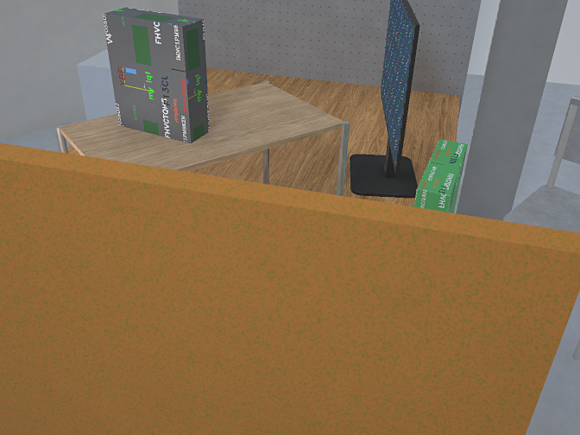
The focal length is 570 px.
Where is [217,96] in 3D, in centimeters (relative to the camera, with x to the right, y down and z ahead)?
(-15.2, -25.2, 118.7)

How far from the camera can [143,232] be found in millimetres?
353

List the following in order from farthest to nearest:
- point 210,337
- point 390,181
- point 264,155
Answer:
point 390,181, point 264,155, point 210,337

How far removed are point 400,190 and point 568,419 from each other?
1.16m

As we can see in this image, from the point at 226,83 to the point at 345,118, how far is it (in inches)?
20.43

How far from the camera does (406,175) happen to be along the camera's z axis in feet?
4.91

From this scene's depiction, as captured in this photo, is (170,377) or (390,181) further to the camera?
(390,181)

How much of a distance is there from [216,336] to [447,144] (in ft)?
2.36

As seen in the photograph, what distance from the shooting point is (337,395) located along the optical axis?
14.99 inches

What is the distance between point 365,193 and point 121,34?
0.71 m

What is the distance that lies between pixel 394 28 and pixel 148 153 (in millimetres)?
736

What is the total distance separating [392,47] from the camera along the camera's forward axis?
141.1cm

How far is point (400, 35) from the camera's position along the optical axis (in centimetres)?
127.2

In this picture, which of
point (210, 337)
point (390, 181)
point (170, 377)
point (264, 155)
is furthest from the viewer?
point (390, 181)

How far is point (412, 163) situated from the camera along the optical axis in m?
1.56

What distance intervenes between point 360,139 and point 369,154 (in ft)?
0.41

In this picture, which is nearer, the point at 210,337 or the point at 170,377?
the point at 210,337

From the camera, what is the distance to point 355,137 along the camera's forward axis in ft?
5.63

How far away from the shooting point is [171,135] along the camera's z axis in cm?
100.1

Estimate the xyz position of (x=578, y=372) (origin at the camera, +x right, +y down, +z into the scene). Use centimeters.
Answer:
(108.5, 58.2, 215.7)

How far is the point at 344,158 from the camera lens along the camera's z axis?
3.665 ft

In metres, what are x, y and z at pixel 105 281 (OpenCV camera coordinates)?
(-0.125, 0.043, 0.385)
